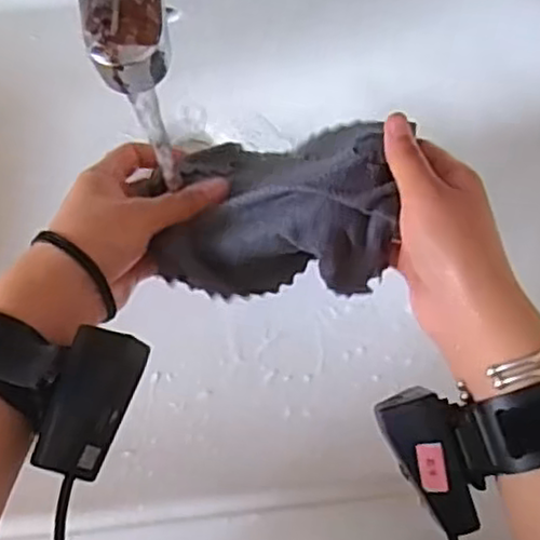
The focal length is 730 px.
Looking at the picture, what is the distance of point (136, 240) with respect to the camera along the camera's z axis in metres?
0.407

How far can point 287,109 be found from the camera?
568mm

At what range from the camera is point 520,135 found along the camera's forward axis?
0.510 m

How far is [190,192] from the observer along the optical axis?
42.7 centimetres

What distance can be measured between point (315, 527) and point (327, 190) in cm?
19.0

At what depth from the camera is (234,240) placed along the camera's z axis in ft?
1.343

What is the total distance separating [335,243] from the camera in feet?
1.308

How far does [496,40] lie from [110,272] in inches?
12.04

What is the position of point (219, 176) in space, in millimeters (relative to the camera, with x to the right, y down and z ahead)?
(-30, -57, 447)

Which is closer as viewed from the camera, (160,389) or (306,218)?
(306,218)

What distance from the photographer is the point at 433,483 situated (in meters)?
0.349

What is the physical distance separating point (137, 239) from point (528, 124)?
28.4cm

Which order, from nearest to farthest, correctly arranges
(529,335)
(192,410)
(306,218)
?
1. (529,335)
2. (306,218)
3. (192,410)

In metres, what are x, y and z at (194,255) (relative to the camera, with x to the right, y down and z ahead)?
(-0.042, -0.008, 0.417)

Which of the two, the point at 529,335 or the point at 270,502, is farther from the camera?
the point at 270,502

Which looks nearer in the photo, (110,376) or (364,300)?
(110,376)

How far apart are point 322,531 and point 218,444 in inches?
3.71

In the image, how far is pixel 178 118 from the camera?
22.62 inches

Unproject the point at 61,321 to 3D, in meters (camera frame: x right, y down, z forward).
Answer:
(-0.106, 0.026, 0.374)

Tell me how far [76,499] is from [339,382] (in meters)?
0.190

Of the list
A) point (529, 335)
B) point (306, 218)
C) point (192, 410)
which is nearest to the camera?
point (529, 335)

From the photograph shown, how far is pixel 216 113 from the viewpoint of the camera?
0.574 metres

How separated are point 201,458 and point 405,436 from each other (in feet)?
0.522
